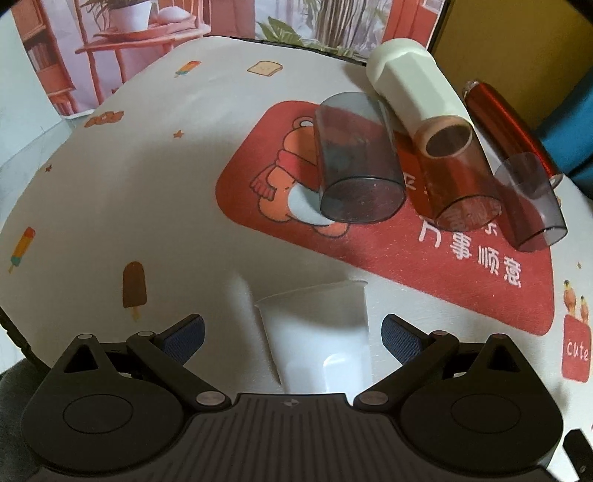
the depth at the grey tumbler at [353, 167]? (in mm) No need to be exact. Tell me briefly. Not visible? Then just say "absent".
Roughly 167 mm from the viewpoint.
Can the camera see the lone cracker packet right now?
no
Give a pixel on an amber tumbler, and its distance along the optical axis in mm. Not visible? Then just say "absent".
[457, 175], 187 mm
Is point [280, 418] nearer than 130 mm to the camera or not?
yes
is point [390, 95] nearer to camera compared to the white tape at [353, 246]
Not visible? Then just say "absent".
absent
